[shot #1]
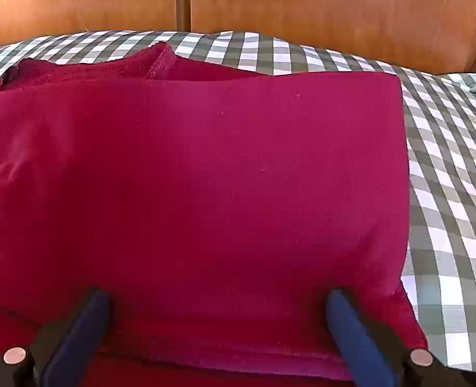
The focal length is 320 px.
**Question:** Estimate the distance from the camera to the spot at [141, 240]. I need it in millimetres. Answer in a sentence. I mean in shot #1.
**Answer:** Its depth is about 120 millimetres.

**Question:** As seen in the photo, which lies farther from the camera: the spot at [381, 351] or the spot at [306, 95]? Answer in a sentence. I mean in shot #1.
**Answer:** It's the spot at [306, 95].

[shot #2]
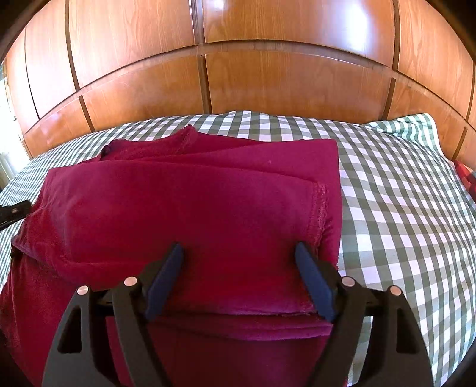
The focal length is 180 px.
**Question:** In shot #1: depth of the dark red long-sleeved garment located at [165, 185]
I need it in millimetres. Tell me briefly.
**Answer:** Looks like 129 millimetres.

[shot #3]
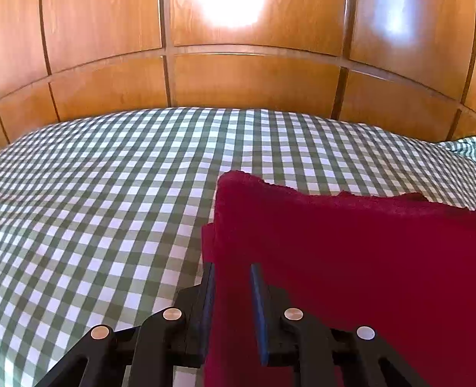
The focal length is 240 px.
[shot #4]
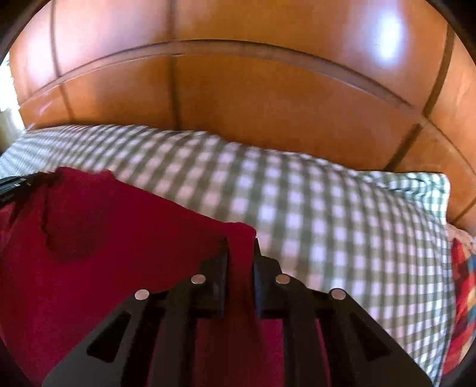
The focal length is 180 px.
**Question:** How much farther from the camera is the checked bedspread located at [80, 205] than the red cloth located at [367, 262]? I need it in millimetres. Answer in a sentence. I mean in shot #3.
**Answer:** The checked bedspread located at [80, 205] sits 70 millimetres further back.

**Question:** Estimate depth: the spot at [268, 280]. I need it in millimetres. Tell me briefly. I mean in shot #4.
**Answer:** 80 millimetres, roughly.

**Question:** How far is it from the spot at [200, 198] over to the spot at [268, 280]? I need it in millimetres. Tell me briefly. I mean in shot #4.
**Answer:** ~115 millimetres

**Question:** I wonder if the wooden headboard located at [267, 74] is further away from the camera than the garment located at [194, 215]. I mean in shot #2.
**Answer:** yes

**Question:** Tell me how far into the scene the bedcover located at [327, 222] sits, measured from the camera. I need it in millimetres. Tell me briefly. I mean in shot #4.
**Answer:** About 169 millimetres from the camera.

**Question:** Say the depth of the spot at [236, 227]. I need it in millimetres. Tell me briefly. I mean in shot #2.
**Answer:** Close to 120 millimetres.

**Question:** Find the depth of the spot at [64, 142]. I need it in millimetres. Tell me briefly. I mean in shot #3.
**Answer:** 396 millimetres.

